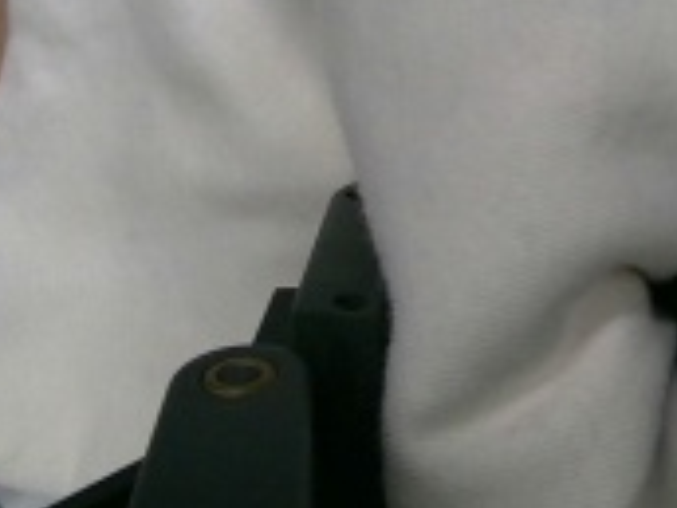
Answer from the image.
The camera depth at the cream cloth at (x=556, y=13) is 69 mm.
The camera depth at the point at (x=553, y=187) is 71 mm.
The camera depth at the point at (x=76, y=462) is 139 mm.
The camera depth at the point at (x=131, y=395) is 136 mm.
The camera depth at the point at (x=352, y=411) is 81 mm.
The camera depth at the point at (x=423, y=159) is 76 mm.
